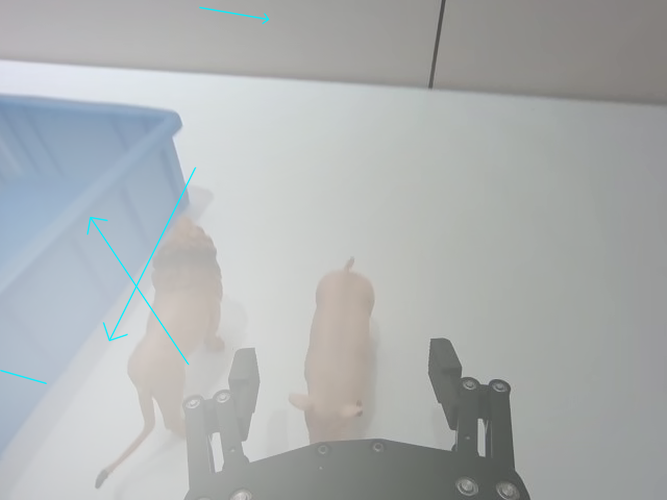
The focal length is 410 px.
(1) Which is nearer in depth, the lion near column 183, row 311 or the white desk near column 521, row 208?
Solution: The lion.
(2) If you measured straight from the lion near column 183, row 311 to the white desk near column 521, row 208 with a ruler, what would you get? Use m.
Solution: About 0.258 m.
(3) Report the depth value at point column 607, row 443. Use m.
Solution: About 0.194 m.
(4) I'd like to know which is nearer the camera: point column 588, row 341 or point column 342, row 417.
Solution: Point column 342, row 417.
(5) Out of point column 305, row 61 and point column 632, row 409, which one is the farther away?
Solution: Point column 305, row 61.
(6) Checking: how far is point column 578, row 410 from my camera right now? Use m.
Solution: About 0.205 m.
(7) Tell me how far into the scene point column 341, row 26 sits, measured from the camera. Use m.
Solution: About 0.449 m.
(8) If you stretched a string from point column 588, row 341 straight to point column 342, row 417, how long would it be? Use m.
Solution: About 0.157 m.
